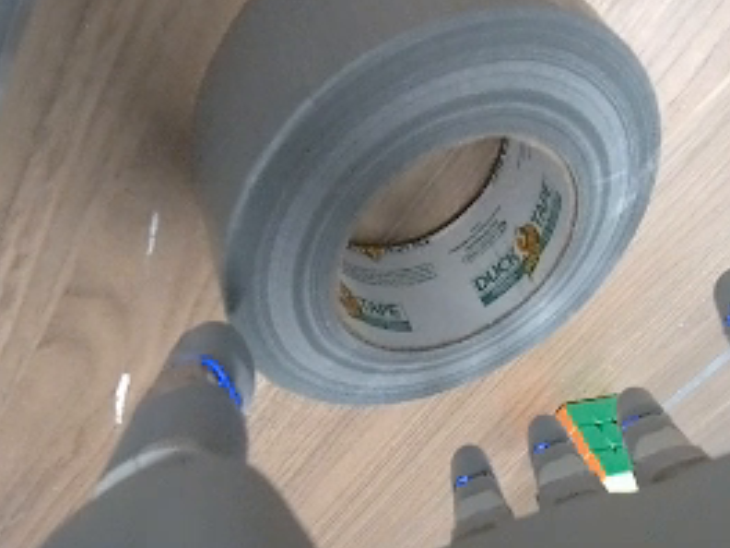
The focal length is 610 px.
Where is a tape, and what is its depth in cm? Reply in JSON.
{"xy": [410, 48], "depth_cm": 13.3}
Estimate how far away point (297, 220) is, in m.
0.152
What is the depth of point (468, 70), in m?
0.140
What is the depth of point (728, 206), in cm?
32.4
